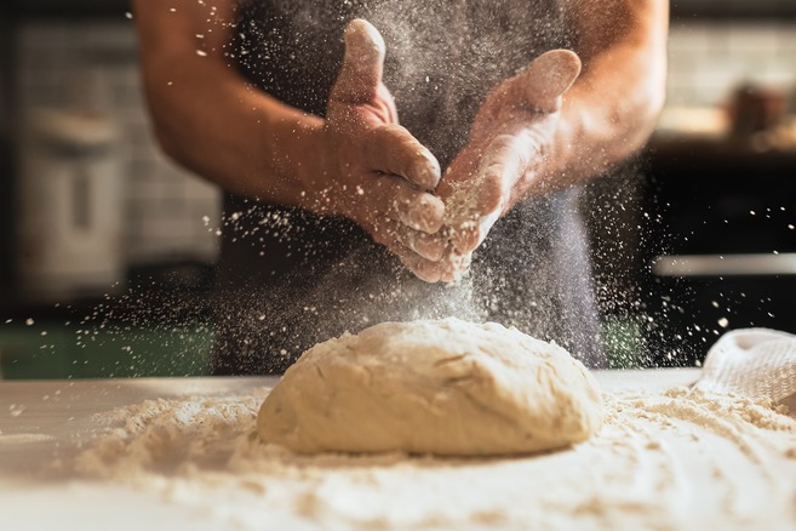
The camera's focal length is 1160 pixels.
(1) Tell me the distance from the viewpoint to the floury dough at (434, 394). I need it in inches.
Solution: roughly 32.8 in
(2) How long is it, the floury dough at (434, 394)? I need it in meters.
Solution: roughly 0.240 m
